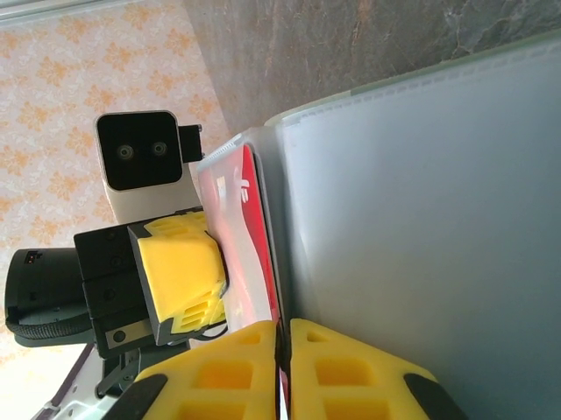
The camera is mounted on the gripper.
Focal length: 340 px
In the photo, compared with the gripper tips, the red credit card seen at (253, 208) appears higher.
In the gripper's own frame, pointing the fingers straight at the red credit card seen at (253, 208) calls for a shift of 8 millimeters to the left and 32 millimeters up.
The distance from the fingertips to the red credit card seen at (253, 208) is 36 millimeters.
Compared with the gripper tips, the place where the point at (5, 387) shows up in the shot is lower.
